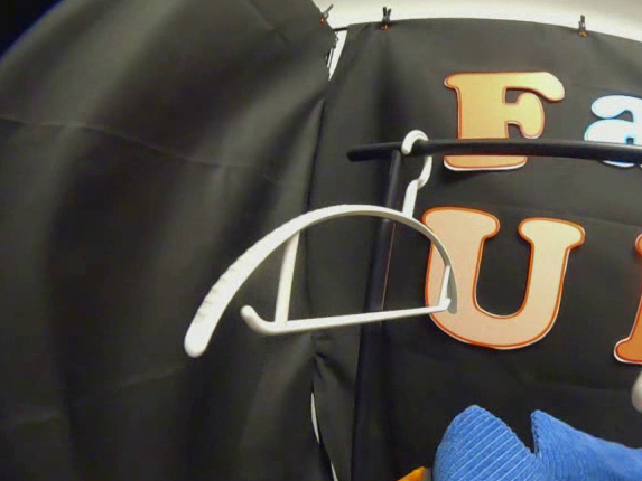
Input: Identify the one closer to the camera: the black rail at column 624, row 157 or the spot at pixel column 402, row 246. Tell me briefly.
Output: The black rail at column 624, row 157 is in front.
Input: how far is the black rail at column 624, row 157 from the spot at pixel column 415, row 163 in real life
Tell me briefly.
Output: Close to 18.8 centimeters.
Input: What's the distance from my viewpoint to the spot at pixel column 201, row 160? Tell me briefly.
Output: About 56.9 centimeters.
